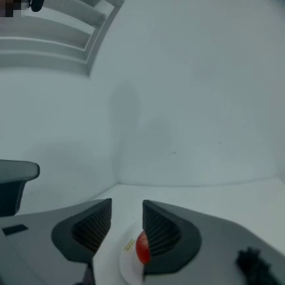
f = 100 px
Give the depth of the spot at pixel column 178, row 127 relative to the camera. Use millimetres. I'd estimate 382 millimetres.
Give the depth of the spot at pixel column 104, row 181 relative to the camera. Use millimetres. I'd estimate 565 millimetres.
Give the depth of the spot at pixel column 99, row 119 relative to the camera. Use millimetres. I'd estimate 629 millimetres.
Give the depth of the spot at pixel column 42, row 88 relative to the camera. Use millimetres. I'd estimate 360 millimetres.
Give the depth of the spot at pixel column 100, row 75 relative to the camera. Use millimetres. I'd estimate 565 millimetres.
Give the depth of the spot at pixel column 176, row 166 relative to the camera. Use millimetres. I'd estimate 405 millimetres.
